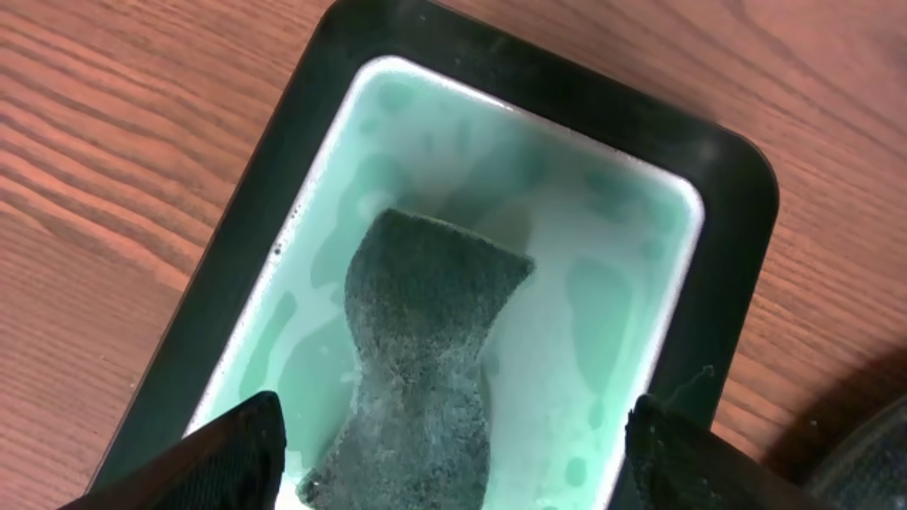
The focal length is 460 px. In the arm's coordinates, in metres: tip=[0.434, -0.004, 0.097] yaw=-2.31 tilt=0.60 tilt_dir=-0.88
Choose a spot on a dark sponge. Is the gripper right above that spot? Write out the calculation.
Dark sponge: pixel (432, 278)
Spot straight below the gripper: (434, 377)
Gap right in the picture ~ -0.001 m
Gap up in the picture ~ 0.035 m
Picture right, in the arm's axes = (cos(yaw), sin(yaw)) = (cos(-2.31), sin(-2.31)) = (-0.674, -0.739)
Picture up, in the arm's axes = (-sin(yaw), cos(yaw)) = (0.739, -0.674)
Move = gap right * picture right + gap up * picture up = -0.001 * (-0.674, -0.739) + 0.035 * (0.739, -0.674) = (0.027, -0.023) m
Goal = tip + move = (0.434, -0.004) + (0.027, -0.023) = (0.461, -0.027) m
Distance to move = sqrt(0.027**2 + (-0.023)**2) = 0.035 m
Lined up (within 0.02 m)? 0.035 >= 0.02, so no
